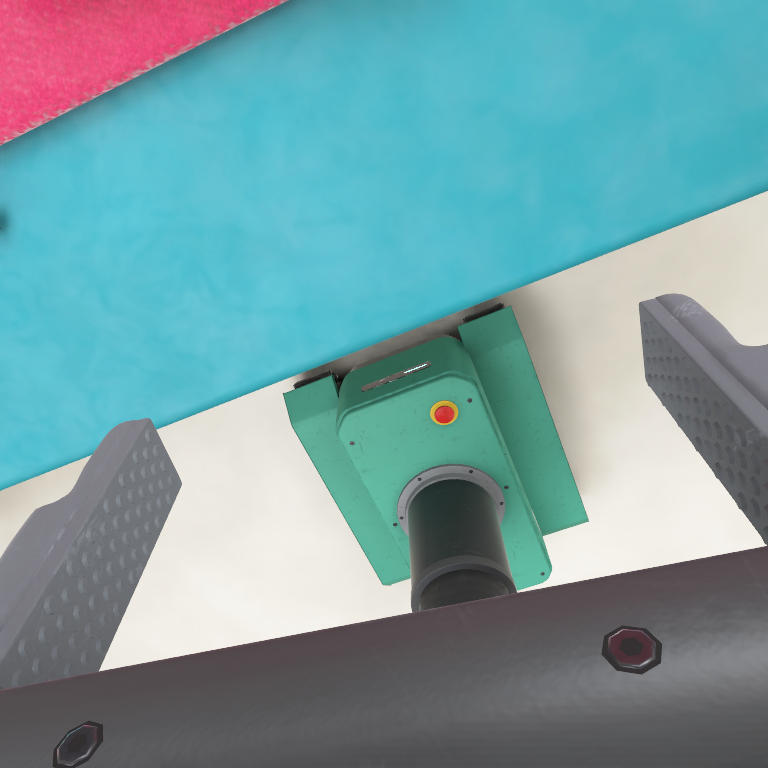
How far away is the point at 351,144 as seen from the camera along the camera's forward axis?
0.474m

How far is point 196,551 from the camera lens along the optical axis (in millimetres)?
1584

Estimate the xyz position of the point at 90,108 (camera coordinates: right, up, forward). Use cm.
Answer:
(-20.3, 19.1, 46.3)

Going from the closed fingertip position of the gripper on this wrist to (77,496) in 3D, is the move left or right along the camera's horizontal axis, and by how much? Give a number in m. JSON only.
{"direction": "left", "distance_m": 0.061}

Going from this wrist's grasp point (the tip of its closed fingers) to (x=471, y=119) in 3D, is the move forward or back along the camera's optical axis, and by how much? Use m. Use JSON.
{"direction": "forward", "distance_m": 0.314}

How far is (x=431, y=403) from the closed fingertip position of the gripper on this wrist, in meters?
0.976

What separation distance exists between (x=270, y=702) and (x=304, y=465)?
1428 mm

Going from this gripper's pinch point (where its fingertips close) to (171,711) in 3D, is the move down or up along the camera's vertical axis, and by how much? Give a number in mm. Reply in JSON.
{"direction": "down", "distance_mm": 27}

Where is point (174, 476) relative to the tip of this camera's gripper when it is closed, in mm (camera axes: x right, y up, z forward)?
(-52, -19, 6)

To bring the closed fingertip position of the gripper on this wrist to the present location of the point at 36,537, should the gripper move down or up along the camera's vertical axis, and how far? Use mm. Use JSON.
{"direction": "down", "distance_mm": 24}

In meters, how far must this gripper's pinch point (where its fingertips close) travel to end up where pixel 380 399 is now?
0.979

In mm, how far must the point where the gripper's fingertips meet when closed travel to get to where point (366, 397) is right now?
998

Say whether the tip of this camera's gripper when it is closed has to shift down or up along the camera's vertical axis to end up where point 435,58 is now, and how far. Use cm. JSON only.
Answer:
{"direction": "up", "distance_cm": 22.2}

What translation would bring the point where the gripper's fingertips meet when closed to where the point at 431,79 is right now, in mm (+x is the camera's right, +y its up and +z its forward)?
(30, 210, 302)

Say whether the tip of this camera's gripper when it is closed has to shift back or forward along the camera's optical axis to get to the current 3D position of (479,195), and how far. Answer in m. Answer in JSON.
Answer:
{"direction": "forward", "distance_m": 0.338}

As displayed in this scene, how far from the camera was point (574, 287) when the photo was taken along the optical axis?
128.1 centimetres

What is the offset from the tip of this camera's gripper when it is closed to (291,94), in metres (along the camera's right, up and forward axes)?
(-0.066, 0.202, 0.306)

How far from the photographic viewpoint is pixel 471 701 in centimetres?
5.5

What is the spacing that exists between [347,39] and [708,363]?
1.335 ft

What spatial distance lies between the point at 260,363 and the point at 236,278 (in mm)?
75
